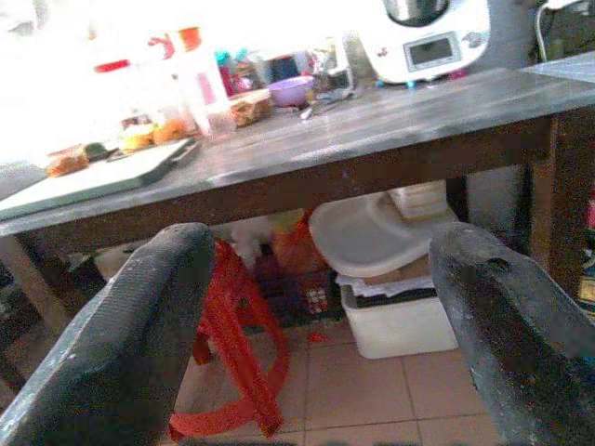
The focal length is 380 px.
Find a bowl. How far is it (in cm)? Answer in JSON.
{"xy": [288, 92], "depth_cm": 97.7}
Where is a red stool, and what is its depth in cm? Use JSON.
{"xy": [232, 285], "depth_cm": 86.9}
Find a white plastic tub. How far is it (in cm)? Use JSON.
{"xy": [414, 327], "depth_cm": 98.4}
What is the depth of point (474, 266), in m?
0.08
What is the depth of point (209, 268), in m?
0.10
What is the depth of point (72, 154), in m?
0.85
